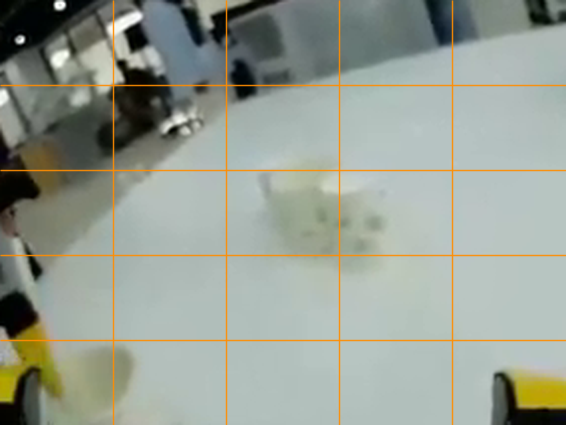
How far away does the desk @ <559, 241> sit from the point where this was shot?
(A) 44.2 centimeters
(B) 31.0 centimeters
B

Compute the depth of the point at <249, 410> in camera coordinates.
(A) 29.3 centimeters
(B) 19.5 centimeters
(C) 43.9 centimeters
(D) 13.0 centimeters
A

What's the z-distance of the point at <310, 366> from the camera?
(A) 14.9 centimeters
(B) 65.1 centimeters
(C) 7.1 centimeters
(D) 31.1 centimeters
D

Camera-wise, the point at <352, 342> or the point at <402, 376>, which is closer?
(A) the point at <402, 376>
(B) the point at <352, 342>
A

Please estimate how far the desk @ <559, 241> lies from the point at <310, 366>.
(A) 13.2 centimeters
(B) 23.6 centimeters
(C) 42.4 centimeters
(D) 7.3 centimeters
B

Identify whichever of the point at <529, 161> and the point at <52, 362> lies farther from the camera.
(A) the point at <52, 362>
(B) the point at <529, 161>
B

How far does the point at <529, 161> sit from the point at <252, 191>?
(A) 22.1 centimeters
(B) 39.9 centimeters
B

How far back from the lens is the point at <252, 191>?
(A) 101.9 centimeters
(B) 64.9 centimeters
B

